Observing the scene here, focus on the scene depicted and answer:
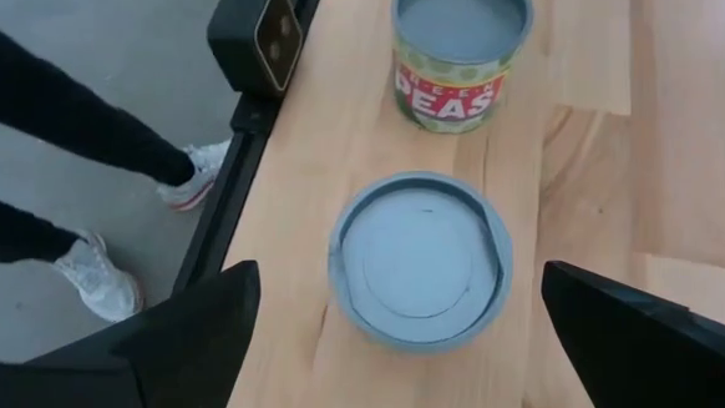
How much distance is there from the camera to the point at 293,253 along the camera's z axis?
20.3 centimetres

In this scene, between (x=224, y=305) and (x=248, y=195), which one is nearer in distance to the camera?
(x=224, y=305)

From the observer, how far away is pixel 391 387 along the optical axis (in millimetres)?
177

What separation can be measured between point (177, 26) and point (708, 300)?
5.115ft

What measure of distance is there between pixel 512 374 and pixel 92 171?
4.339ft

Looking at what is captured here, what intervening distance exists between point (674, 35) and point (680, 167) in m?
0.09

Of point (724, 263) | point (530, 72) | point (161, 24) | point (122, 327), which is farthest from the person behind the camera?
point (161, 24)

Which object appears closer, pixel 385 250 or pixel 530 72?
pixel 385 250

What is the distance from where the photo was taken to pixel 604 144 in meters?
0.21

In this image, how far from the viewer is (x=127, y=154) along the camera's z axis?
0.87m

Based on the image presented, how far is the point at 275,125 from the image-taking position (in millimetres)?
233

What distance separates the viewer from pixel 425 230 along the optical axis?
15.0 centimetres

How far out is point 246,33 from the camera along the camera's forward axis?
0.19m

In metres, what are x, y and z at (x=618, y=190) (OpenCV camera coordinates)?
(0.132, -0.007, 0.205)

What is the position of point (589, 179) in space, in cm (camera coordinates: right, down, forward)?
(11.9, -1.3, 20.8)

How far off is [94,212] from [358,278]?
123.2 centimetres

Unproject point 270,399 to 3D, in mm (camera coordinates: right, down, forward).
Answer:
(-40, 86, 178)

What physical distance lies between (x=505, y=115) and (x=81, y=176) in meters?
1.30

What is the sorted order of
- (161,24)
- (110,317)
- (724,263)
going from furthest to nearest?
(161,24), (110,317), (724,263)

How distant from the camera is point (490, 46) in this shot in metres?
0.18

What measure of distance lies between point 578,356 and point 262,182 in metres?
0.17

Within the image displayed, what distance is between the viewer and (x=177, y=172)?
1013mm

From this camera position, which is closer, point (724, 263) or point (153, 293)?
point (724, 263)
